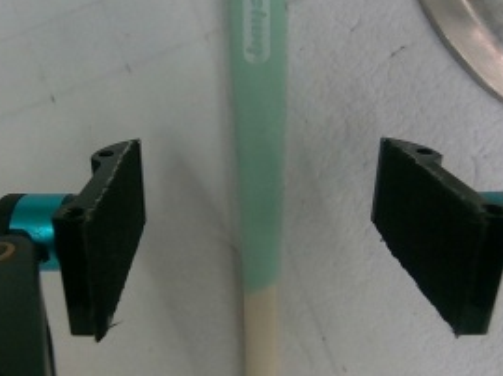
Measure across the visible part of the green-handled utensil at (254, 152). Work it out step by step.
Real size ≈ 1.4 cm
Edge pixels: (236, 153), (284, 151)
Size in pixels = sqrt((284 - 236)^2 + (153 - 151)^2) = 48 px
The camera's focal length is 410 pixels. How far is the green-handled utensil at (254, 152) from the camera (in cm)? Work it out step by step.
Distance = focal length * real size / size in pixels = 410 * 1.4 / 48 = 12.0 cm
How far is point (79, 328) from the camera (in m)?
0.067
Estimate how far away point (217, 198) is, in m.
0.119
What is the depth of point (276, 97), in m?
0.116
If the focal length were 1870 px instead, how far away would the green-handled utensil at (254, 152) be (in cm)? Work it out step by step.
Distance = focal length * real size / size in pixels = 1870 * 1.4 / 48 = 54.5 cm
